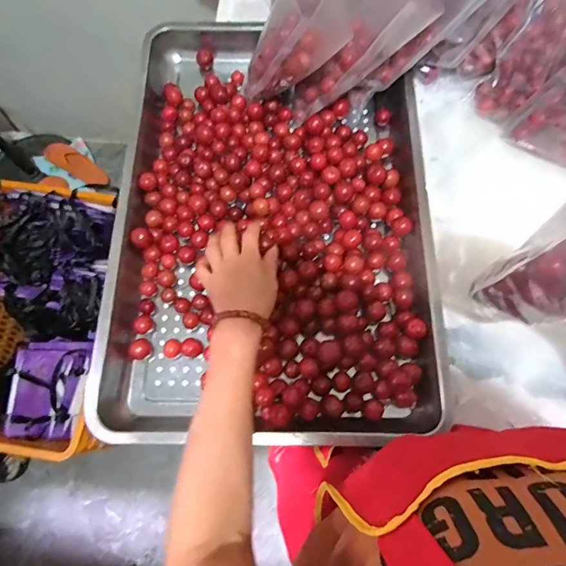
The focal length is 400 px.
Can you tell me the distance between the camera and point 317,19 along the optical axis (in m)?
0.462

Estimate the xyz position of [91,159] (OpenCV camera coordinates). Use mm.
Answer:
(-744, -479, 1533)

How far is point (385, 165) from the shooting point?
57.2 centimetres

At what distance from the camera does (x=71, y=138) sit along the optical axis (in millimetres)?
1502

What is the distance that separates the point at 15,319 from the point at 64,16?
2.880ft

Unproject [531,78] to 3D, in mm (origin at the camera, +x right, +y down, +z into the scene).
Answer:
(328, -269, 521)

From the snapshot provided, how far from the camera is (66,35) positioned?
1175 mm

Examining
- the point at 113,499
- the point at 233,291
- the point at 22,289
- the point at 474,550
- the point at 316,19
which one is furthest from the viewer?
the point at 113,499

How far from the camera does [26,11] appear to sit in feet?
3.609

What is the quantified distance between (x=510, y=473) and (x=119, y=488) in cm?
126.5

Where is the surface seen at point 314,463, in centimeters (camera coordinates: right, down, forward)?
(3.7, 21.5, 47.2)

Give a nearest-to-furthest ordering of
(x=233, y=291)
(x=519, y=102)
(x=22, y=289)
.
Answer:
(x=233, y=291) < (x=519, y=102) < (x=22, y=289)

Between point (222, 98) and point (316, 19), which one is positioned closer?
point (316, 19)

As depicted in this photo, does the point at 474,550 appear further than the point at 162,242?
No

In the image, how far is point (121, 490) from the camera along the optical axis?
119.4 centimetres

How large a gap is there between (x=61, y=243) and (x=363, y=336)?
36.22 inches

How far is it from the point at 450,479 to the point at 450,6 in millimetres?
541

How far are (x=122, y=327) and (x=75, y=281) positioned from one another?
69.7 cm

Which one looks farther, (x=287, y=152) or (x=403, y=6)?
(x=287, y=152)

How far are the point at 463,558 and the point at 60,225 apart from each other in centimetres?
113.8

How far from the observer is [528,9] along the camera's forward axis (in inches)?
20.88

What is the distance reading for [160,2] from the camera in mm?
1141

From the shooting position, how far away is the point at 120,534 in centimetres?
111.1
